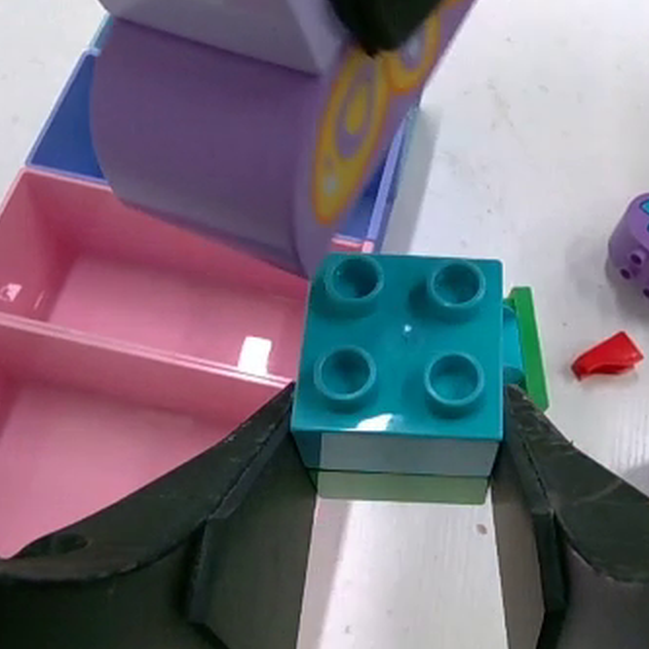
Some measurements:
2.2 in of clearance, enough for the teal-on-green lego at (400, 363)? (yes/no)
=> yes
